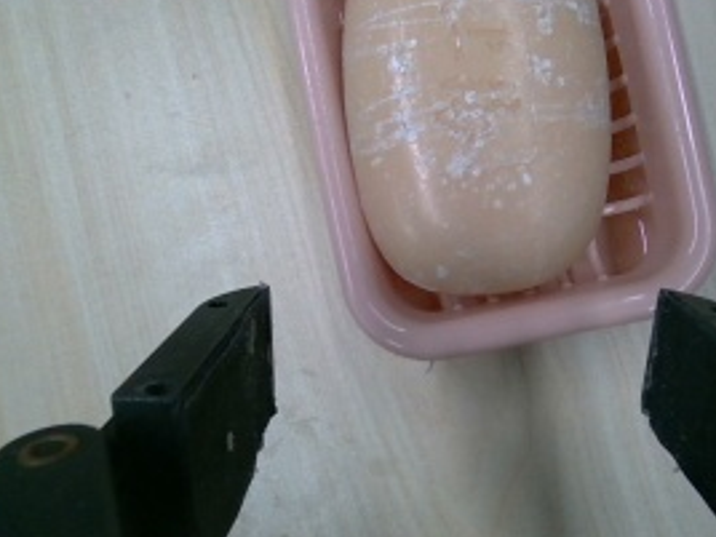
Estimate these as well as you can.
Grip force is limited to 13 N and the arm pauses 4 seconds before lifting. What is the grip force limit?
13 N

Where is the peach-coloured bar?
It is in the pink slatted dish.

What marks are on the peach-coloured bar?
It has white scuffs, streaks and specks on its surface.

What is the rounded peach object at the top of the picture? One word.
Soap

What's the camera's distance to the dish at column 695, row 185? Measure in millimeters.
120

Of the soap at column 479, row 108 and the surface at column 690, row 60, which lies nearer to the camera?
soap at column 479, row 108

Find the distance between the surface at column 20, row 126 and the camera. Measure in millimeters.
188

